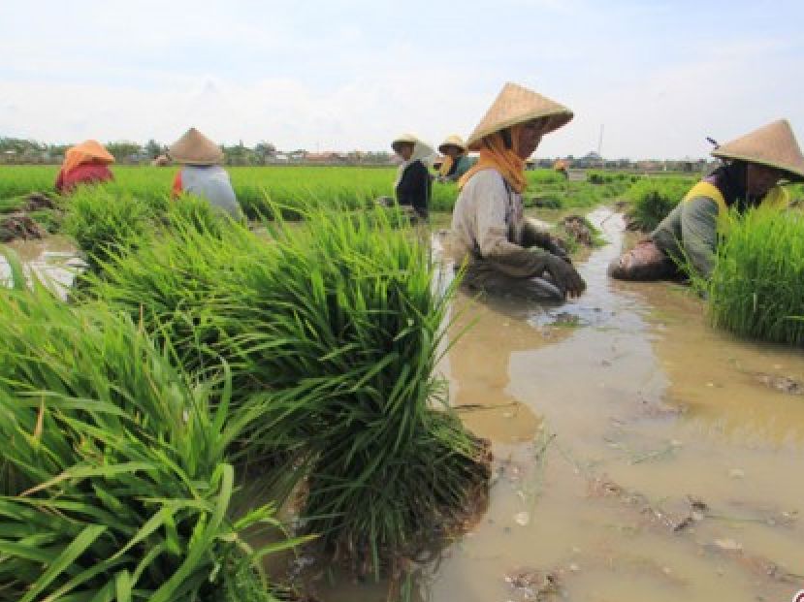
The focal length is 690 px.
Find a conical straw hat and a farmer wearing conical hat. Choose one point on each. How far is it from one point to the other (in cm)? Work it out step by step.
Conical straw hat: at (517, 112), depth ~ 268.3 cm
Farmer wearing conical hat: at (501, 207), depth ~ 281.8 cm
Difference across the image ~ 33.5 cm
Depth difference = 281.8 - 268.3 = 13.5 cm
Total distance = sqrt(difference across the image**2 + depth difference**2) = sqrt(33.5**2 + 13.5**2) = 36.1 cm
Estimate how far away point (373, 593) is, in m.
1.345
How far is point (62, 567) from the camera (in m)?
0.855
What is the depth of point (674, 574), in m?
1.370
